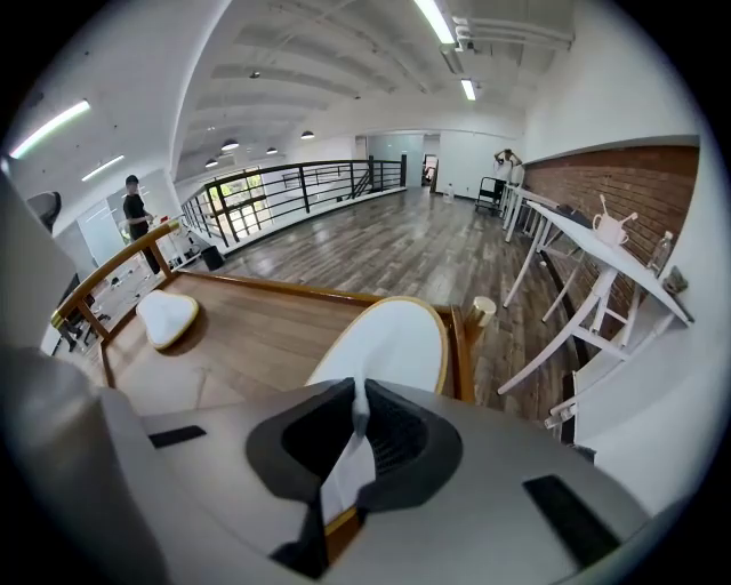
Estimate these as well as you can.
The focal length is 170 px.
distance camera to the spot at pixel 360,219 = 2758 mm
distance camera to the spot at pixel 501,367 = 760 mm
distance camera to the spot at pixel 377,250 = 1834 mm
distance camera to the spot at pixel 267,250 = 2034 mm
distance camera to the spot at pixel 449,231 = 2283 mm
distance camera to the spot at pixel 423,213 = 3049 mm
